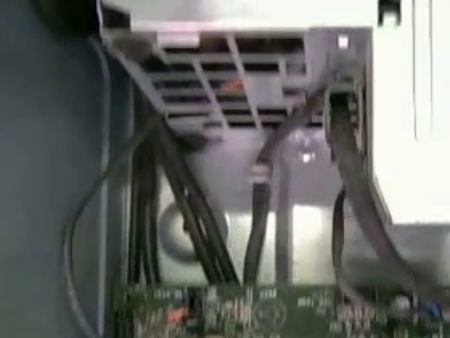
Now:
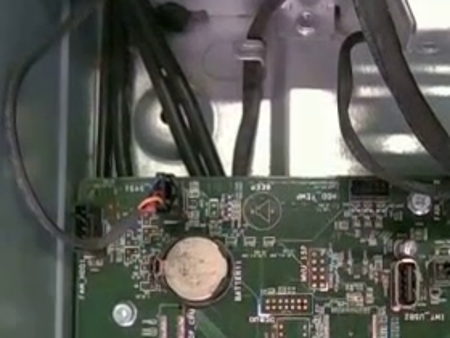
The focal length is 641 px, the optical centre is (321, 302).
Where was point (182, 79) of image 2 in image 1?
[200, 196]
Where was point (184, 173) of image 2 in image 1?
[202, 276]
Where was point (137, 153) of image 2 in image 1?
[162, 256]
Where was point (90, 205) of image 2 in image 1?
[125, 309]
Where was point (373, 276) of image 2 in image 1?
out of view
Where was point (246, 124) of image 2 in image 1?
[255, 236]
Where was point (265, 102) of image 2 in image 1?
[272, 214]
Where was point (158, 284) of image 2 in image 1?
out of view
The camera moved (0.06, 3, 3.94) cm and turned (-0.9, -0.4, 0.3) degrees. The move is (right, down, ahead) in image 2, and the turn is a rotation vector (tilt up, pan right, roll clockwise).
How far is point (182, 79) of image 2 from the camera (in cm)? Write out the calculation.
In image 1: (200, 196)
Lens distortion: small
With the camera's turn undone = (200, 196) rotated by (0.9, 0.4, -0.3) degrees = (204, 186)
Shift in y = 186 - 79 = 107 px
Pixels from centre = 186 - 302 = -116 px
Depth = (focal length · move down - pixels from centre · move ahead) / shift = (641 · 3 - (-116) · 3.94) / 107 = (1923 - (-457.04)) / 107 = 2380.04 / 107 = 22.2 cm
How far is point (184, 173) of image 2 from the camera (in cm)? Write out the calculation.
In image 1: (202, 276)
Lens distortion: small
With the camera's turn undone = (202, 276) rotated by (0.9, 0.4, -0.3) degrees = (206, 267)
Shift in y = 267 - 173 = 94 px
Pixels from centre = 267 - 302 = -35 px
Depth = (focal length · move down - pixels from centre · move ahead) / shift = (641 · 3 - (-35) · 3.94) / 94 = (1923 - (-137.9)) / 94 = 2060.9 / 94 = 21.9 cm
